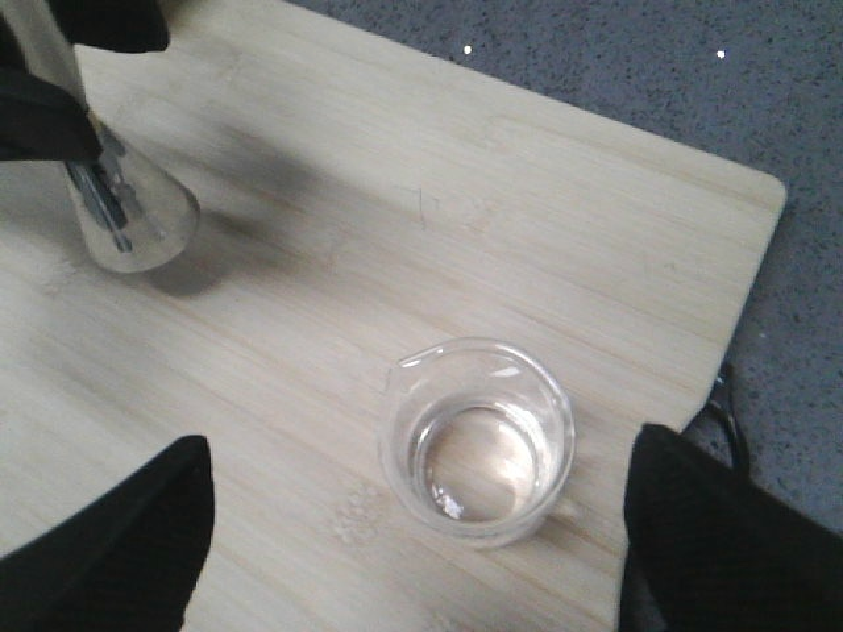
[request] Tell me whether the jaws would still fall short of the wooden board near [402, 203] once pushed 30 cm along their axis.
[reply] no
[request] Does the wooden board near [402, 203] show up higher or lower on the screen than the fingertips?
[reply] higher
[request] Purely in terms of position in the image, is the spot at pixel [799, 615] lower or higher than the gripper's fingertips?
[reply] lower
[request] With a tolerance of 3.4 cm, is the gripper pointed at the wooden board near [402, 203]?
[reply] yes
